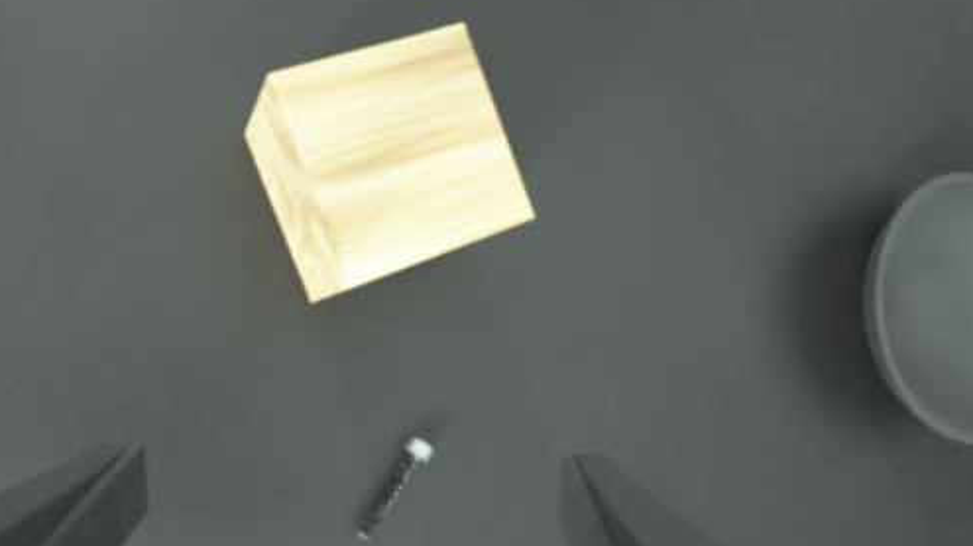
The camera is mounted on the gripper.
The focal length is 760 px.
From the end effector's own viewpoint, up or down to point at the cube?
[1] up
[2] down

[1]

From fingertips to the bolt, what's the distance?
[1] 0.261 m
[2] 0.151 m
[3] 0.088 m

[3]

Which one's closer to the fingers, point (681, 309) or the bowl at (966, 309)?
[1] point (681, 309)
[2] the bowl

[1]

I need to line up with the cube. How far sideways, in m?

right: 0.002 m

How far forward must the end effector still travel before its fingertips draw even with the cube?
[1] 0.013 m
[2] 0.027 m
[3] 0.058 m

[3]

